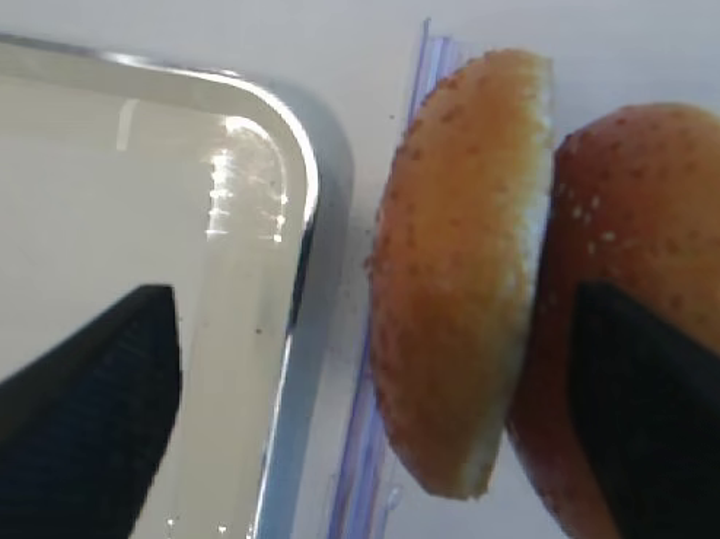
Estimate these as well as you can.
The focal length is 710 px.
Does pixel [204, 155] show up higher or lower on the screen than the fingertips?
Higher.
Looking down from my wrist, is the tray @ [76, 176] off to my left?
Yes.
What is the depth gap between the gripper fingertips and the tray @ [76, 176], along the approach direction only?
89 millimetres.
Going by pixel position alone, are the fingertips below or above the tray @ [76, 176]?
Below.
